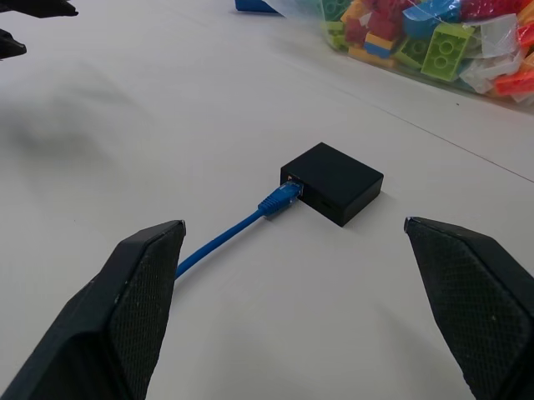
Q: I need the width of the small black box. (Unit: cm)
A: 5.7 centimeters.
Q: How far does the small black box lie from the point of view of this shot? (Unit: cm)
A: 21.3 centimeters.
